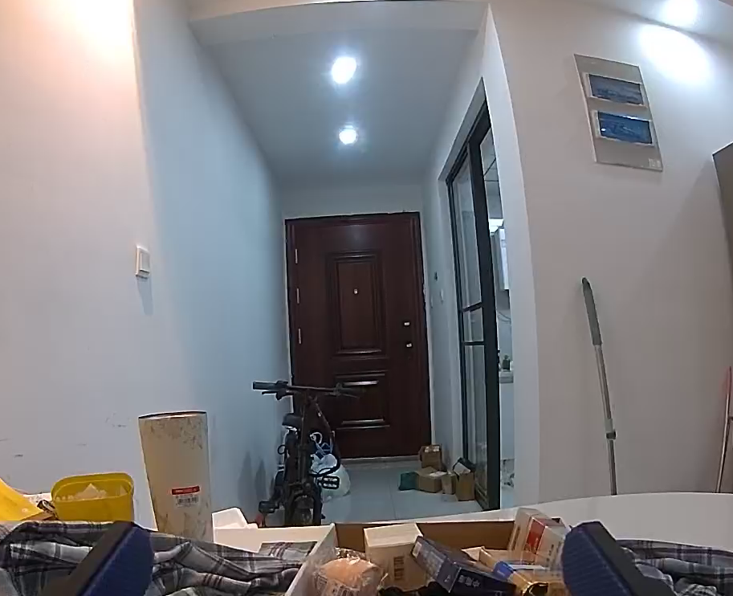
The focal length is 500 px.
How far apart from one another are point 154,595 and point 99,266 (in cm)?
100.7

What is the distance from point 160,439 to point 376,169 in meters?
3.812

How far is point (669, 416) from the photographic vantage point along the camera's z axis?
158.5 cm

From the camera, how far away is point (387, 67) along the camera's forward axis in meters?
2.475

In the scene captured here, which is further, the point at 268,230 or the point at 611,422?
the point at 268,230

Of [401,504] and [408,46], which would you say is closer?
[408,46]

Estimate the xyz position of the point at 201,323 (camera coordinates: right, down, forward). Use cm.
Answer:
(-69.1, 9.2, 198.8)

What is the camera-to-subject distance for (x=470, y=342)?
3085mm

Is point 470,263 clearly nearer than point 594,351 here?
No

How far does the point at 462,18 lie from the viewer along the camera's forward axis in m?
1.930

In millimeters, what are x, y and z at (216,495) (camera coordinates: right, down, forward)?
(-652, 835, 1929)

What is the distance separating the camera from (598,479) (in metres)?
1.549

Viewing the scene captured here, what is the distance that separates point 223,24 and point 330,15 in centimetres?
46.0

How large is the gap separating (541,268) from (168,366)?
52.33 inches

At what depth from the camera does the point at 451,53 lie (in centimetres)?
229.9

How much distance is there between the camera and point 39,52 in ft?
2.679

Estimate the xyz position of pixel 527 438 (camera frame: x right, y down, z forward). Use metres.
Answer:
(0.607, 0.510, 1.728)

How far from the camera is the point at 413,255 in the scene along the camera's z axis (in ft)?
14.541

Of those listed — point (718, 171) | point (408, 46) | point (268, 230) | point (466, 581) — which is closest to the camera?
point (466, 581)

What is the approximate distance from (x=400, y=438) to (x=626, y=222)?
10.048ft

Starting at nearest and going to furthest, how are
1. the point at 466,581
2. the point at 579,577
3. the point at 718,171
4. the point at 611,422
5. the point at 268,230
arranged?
the point at 579,577 < the point at 466,581 < the point at 611,422 < the point at 718,171 < the point at 268,230

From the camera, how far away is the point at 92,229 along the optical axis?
1.117m

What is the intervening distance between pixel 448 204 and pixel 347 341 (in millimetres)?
1542
